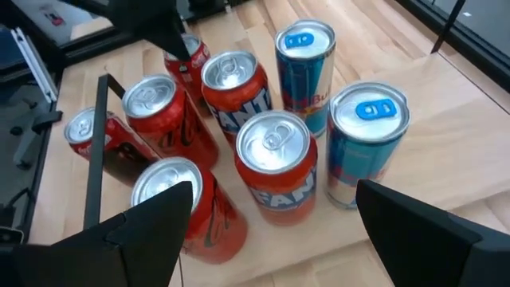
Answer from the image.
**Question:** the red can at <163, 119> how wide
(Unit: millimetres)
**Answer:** 57 mm

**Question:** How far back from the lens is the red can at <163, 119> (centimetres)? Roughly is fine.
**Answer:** 24 cm

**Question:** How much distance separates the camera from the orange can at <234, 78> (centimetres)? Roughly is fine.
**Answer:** 24 cm

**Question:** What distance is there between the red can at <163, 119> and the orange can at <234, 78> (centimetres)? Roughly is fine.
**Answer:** 7 cm

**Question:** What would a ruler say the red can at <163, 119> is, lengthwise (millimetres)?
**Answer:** 126 mm

